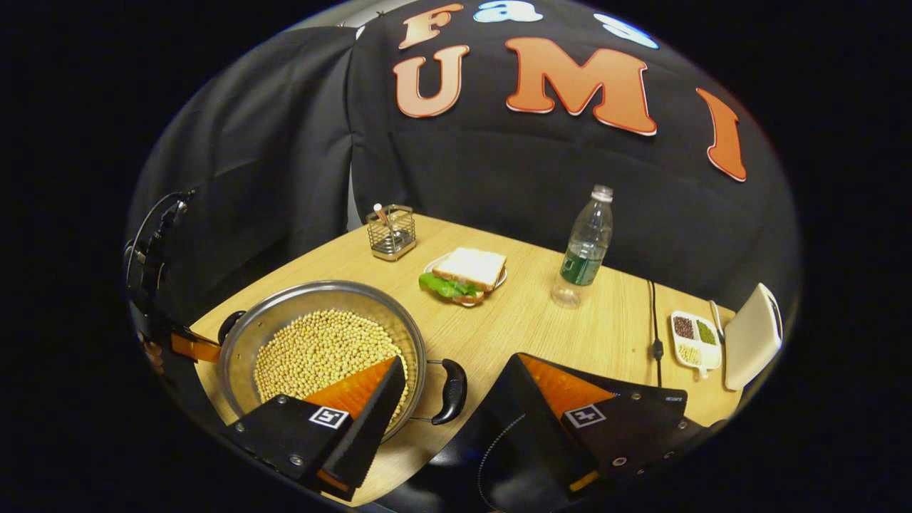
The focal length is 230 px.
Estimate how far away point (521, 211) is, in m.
0.59
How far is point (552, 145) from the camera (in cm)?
43.6
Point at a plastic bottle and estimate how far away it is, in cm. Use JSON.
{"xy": [593, 226], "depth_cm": 28.1}
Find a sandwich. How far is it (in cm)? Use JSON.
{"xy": [464, 276], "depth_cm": 36.6}
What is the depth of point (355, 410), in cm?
7.6
